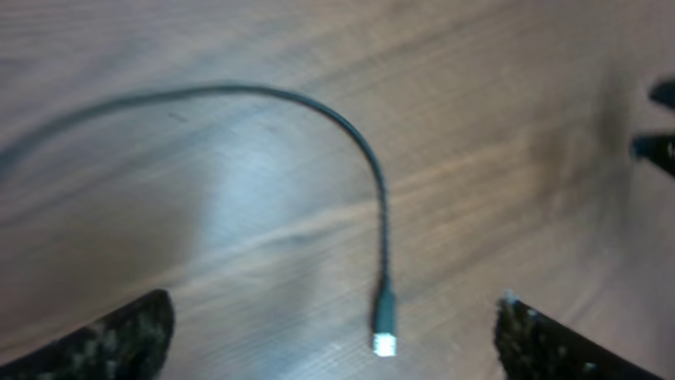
**Question:** Ranking point (x=546, y=151) and point (x=245, y=212) by distance from the camera, which comes out farther?
**Answer:** point (x=546, y=151)

**Question:** Do you think point (x=533, y=282) or point (x=149, y=244) is closer to the camera?
**Answer:** point (x=149, y=244)

**Question:** Is point (x=400, y=125) more than 10 cm from where the picture was taken? Return a boolean.
**Answer:** True

**Question:** Tell me whether point (x=574, y=176) is closer to the camera than point (x=179, y=282). Return a boolean.
**Answer:** False

**Question:** Can you estimate how far point (x=533, y=282) is from point (x=179, y=282) in cm?
**Answer:** 27.2

